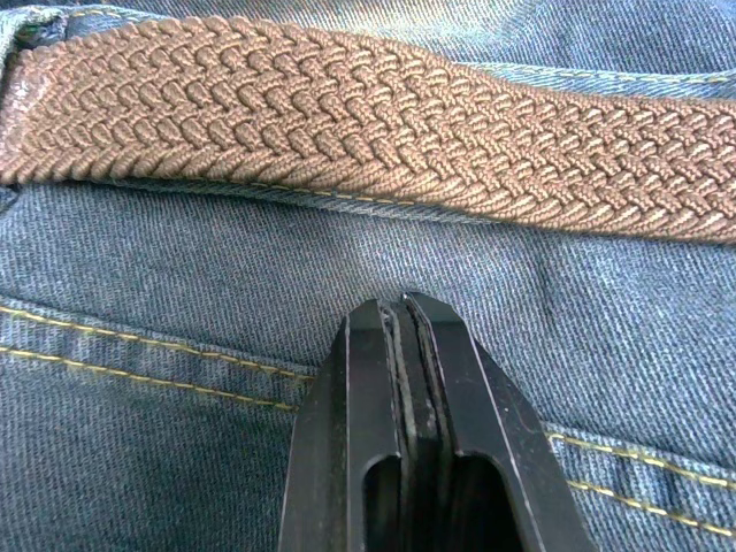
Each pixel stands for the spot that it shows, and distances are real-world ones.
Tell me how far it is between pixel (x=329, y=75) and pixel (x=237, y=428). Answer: Approximately 7.4 centimeters
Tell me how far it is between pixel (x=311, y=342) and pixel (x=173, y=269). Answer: Approximately 3.4 centimeters
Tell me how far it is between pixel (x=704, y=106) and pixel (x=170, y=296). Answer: Approximately 12.5 centimeters
